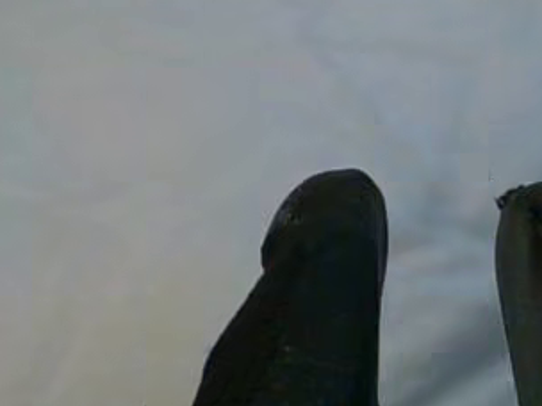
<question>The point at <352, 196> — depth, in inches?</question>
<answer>3.6 inches</answer>
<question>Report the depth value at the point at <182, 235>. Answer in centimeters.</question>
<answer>33.7 centimeters</answer>
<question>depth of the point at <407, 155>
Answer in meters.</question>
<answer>0.336 meters</answer>
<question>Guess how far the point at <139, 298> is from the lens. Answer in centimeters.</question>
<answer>32.6 centimeters</answer>
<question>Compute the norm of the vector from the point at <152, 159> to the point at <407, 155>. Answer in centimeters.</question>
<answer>12.3 centimeters</answer>
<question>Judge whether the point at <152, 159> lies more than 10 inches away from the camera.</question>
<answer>yes</answer>
